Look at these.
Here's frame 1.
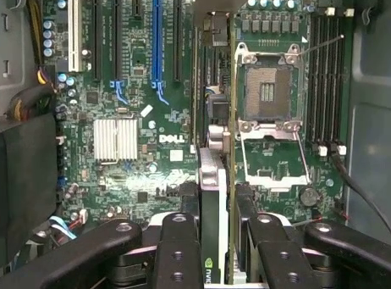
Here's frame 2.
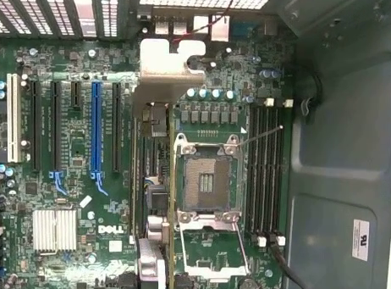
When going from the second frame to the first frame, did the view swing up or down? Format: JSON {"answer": "down"}
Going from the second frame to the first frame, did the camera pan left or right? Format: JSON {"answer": "left"}
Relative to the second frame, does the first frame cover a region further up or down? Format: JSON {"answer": "down"}
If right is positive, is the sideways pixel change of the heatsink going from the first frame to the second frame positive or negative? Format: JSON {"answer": "negative"}
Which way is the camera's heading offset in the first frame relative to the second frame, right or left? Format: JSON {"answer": "left"}
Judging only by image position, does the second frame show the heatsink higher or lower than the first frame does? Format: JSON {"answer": "lower"}
